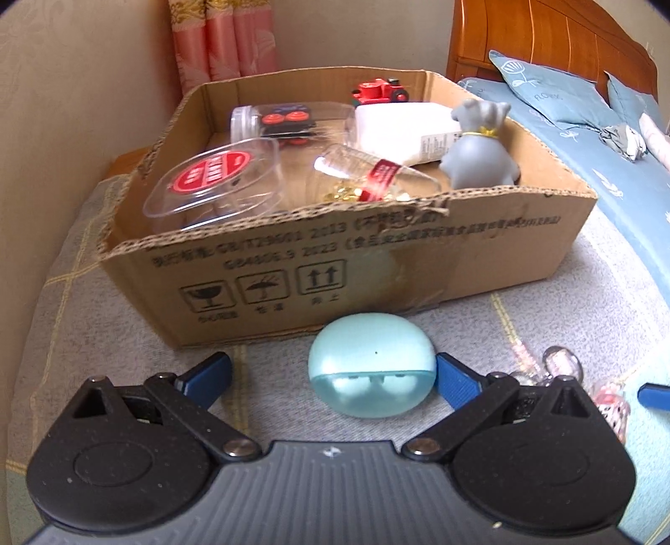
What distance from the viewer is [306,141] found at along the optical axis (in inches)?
10.20

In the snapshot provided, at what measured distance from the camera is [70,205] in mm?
232

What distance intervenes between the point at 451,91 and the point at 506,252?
0.207 meters

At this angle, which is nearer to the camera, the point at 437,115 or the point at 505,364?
the point at 505,364

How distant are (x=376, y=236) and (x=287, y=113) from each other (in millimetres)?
193

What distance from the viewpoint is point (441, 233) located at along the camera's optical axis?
0.404 feet

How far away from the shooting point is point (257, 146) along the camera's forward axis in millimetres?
158

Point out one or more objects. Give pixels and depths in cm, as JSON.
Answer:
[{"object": "grey figurine", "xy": [477, 146], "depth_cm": 18.4}, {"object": "cardboard box", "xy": [292, 269], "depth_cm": 12.1}, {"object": "red toy train", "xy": [377, 90], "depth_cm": 25.3}, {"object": "pale blue earbud case", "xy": [370, 368], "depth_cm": 12.2}]

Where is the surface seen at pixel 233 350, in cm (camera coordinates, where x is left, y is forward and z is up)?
(5.2, 15.7, -3.6)

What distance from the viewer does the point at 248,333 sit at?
0.153 metres

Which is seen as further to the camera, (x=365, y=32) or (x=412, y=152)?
(x=365, y=32)

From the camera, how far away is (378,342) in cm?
13.0

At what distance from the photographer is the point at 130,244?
97mm

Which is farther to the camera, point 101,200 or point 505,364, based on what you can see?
point 101,200

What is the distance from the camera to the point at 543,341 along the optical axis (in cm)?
15.8

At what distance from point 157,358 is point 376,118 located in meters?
0.224

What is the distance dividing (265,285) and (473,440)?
95 millimetres

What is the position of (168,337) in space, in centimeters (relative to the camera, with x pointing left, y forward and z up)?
(8.2, 14.1, -2.8)
